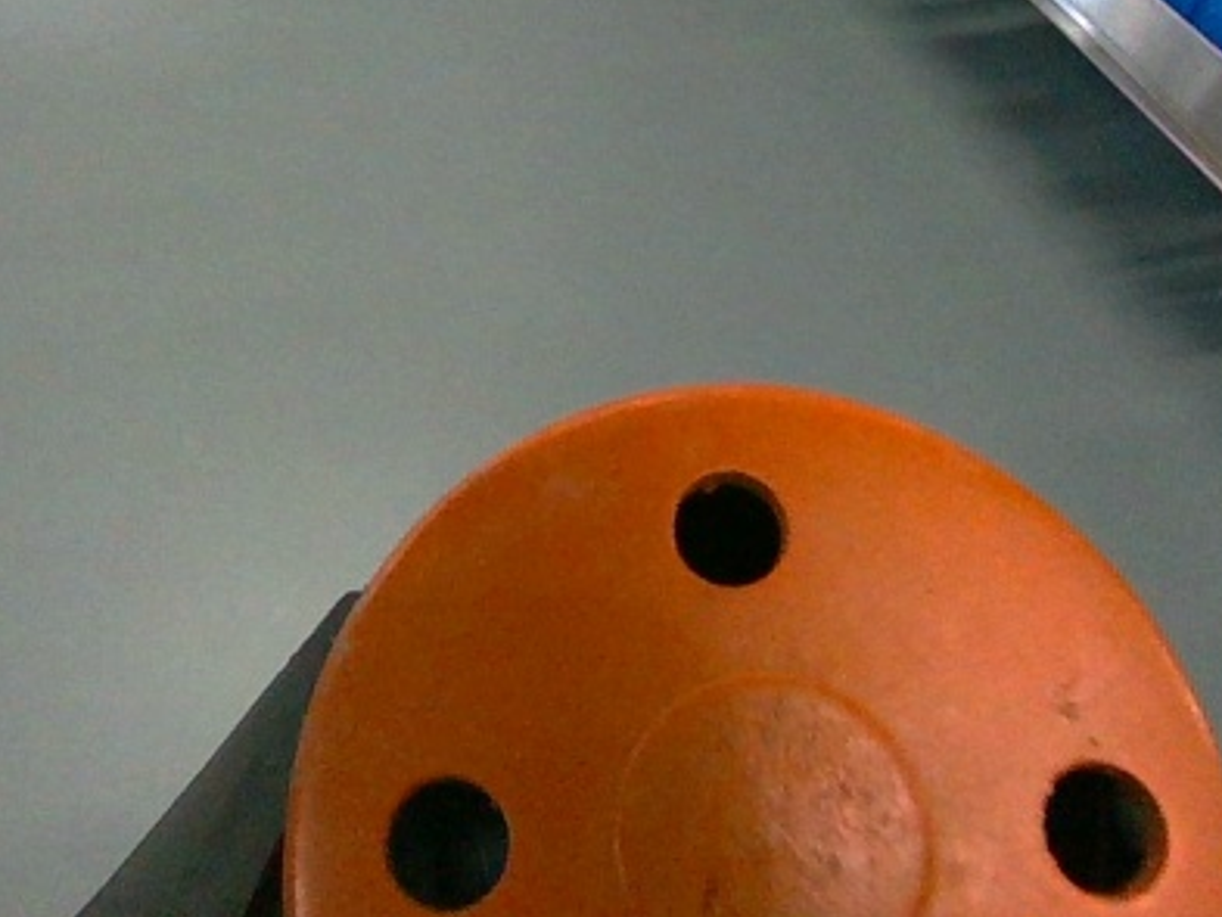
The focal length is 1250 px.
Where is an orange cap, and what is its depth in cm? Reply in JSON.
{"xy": [741, 707], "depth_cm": 7.5}
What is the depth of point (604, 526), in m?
0.074
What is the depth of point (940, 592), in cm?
7.5
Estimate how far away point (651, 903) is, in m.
0.073
